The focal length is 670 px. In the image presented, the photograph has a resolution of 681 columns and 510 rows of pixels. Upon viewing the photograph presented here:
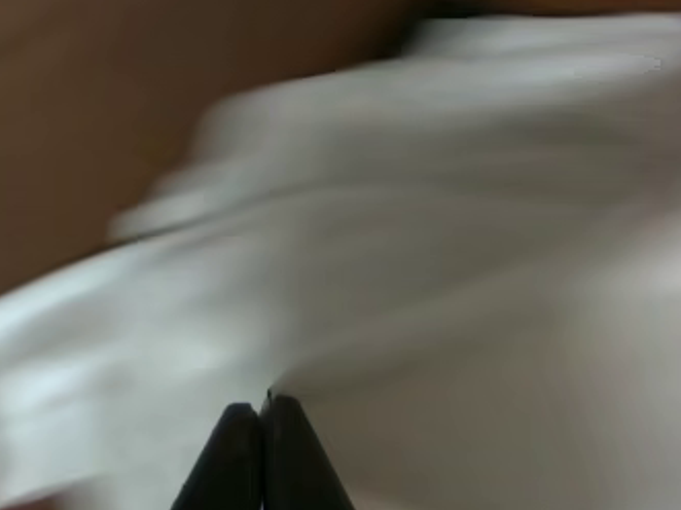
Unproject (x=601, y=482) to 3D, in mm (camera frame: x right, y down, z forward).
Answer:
(74, 64, 204)

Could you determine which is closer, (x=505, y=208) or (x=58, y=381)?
(x=505, y=208)

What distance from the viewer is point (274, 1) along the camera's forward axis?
29.2cm

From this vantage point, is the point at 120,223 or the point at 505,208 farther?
the point at 120,223

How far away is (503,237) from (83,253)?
0.551 feet

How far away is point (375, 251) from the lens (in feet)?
0.79

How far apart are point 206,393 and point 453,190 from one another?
114 mm

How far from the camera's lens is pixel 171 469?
234mm

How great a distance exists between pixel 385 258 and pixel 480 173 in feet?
0.14

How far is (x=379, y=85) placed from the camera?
0.25 m

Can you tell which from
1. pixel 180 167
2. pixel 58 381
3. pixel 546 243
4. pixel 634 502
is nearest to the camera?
pixel 634 502

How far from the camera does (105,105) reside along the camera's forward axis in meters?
0.29

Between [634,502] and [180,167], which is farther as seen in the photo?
[180,167]

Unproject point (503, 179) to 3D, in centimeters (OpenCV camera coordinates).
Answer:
(5.5, -2.6, 23.7)

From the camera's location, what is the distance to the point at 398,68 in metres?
0.25

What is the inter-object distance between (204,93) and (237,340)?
112mm

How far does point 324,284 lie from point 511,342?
0.07 meters

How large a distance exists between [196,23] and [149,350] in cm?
15.1

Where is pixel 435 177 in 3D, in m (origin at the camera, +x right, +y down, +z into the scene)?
(0.033, -0.028, 0.242)

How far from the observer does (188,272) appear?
25.5 centimetres

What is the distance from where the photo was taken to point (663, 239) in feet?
0.71

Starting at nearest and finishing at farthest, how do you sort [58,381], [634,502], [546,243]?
[634,502]
[546,243]
[58,381]

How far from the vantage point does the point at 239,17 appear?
0.29 metres
